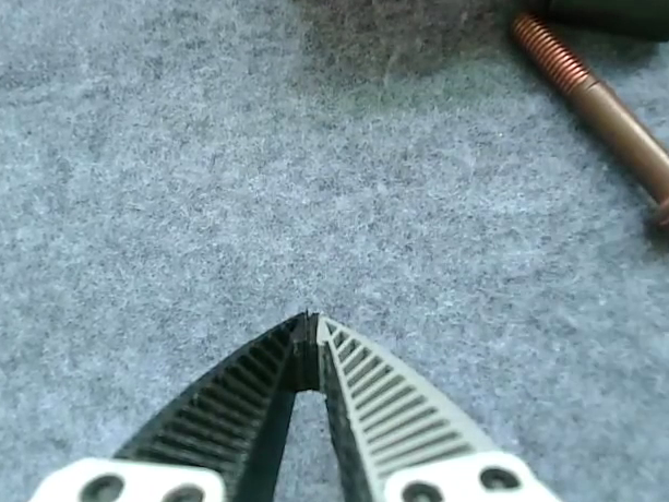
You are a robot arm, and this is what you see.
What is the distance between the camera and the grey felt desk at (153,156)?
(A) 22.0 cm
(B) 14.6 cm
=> B
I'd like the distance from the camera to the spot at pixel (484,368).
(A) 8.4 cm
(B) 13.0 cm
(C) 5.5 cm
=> B
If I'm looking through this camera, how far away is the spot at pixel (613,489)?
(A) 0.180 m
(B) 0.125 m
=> B
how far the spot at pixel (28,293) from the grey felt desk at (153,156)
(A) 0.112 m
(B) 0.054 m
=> B
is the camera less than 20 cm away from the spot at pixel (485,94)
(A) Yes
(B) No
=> A
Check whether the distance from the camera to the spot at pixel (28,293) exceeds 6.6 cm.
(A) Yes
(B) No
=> A
